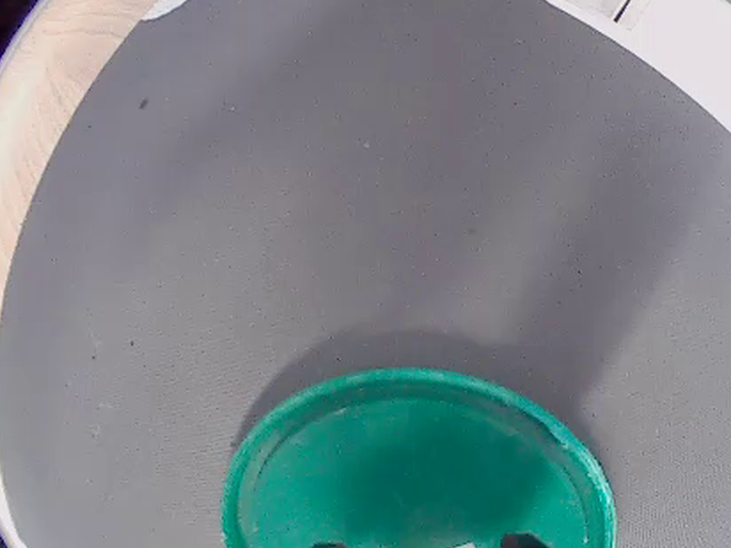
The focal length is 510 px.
For this image, determine the depth of the spot at (x=242, y=187). Give it in mm. Just the number. 105
For this image, determine the depth of the spot at (x=373, y=50). Give it in mm. Just the number. 105
For this image, determine the depth of the spot at (x=435, y=282). Give it in mm. Just the number. 96
